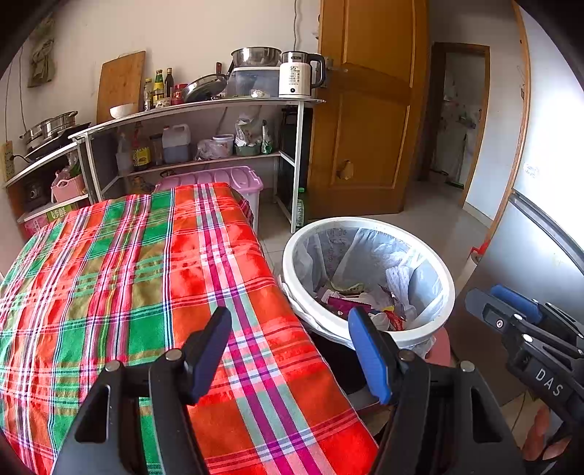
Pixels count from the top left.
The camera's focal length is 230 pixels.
Give me the depth of pixel (444, 92).
Options: 285.7 centimetres | 120.7 centimetres | 185.7 centimetres
185.7 centimetres
Which lies at the greater depth: pixel (106, 184) or pixel (390, 268)?
Options: pixel (390, 268) | pixel (106, 184)
pixel (106, 184)
pixel (245, 434) further than 8 centimetres from cam
Options: No | Yes
Yes
How far does pixel (362, 393) lie from the point of view of this shot?
Options: 36.3 centimetres | 51.1 centimetres | 100.9 centimetres | 71.8 centimetres
36.3 centimetres
Distance of pixel (235, 277) from the lens?
Options: 24.7 centimetres | 11.3 centimetres
24.7 centimetres
For this image, determine the depth of pixel (113, 306).
Options: 27.9 centimetres | 19.4 centimetres
19.4 centimetres
How far off is pixel (113, 306) from pixel (245, 434)?
Options: 10.7 centimetres | 19.8 centimetres | 3.1 centimetres | 5.8 centimetres
19.8 centimetres
